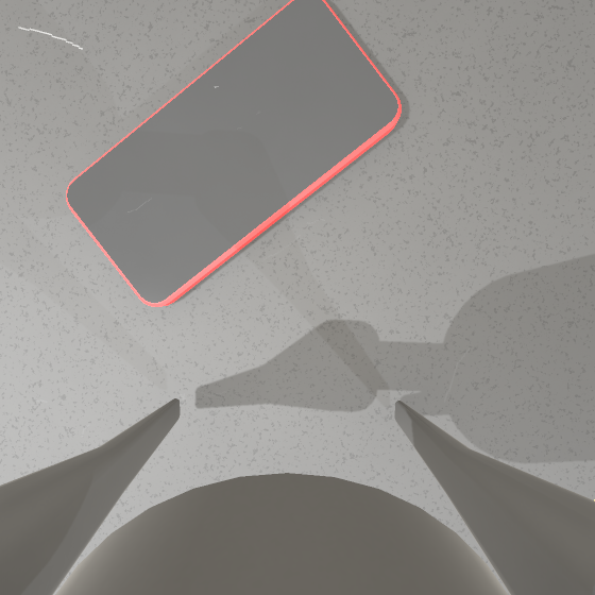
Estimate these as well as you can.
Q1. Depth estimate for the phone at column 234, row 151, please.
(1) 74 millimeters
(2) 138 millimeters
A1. (2) 138 millimeters

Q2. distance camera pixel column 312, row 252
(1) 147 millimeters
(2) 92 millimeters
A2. (1) 147 millimeters

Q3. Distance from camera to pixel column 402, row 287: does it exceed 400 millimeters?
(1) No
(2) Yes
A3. (1) No

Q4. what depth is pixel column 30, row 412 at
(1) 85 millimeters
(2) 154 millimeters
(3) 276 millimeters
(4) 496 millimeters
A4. (2) 154 millimeters

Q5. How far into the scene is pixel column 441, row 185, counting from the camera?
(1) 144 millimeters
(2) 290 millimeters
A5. (1) 144 millimeters

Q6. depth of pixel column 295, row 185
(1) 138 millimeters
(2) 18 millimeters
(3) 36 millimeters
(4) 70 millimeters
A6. (1) 138 millimeters

